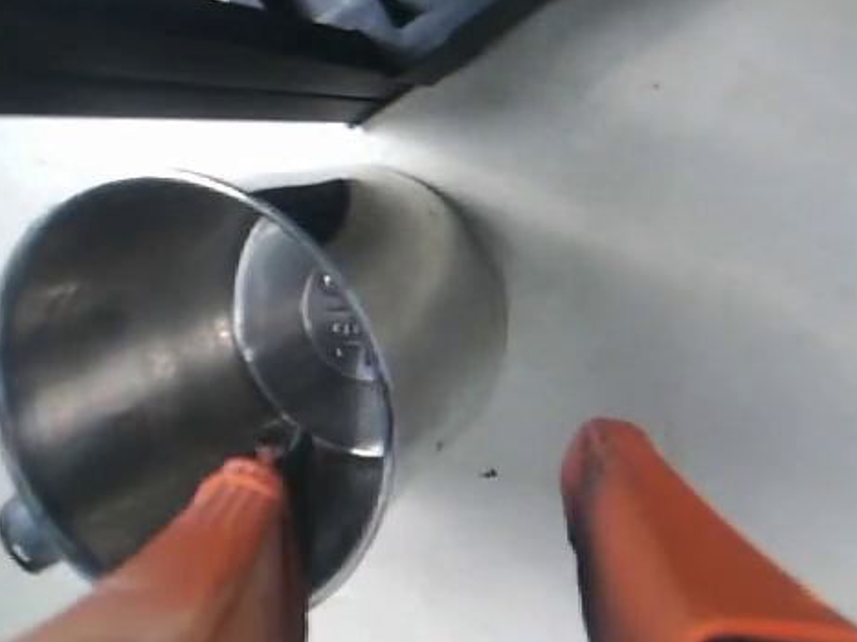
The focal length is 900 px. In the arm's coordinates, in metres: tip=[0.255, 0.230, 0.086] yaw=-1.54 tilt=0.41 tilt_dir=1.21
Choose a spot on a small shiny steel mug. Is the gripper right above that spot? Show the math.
Small shiny steel mug: pixel (188, 321)
Where the gripper would land: (604, 312)
Offset right in the picture ~ -0.088 m
Offset up in the picture ~ -0.003 m
Picture right, in the arm's axes = (cos(yaw), sin(yaw)) = (cos(-1.54), sin(-1.54)) = (0.031, -1.000)
Picture up, in the arm's axes = (-sin(yaw), cos(yaw)) = (1.000, 0.031)
Move = offset right * picture right + offset up * picture up = -0.088 * (0.031, -1.000) + (-0.003) * (1.000, 0.031) = (-0.006, 0.088) m
Target = tip + move = (0.255, 0.230) + (-0.006, 0.088) = (0.249, 0.318) m
Length of the move = sqrt((-0.006)**2 + 0.088**2) = 0.088 m
Lined up (within 0.02 m)? 0.088 >= 0.02, so no
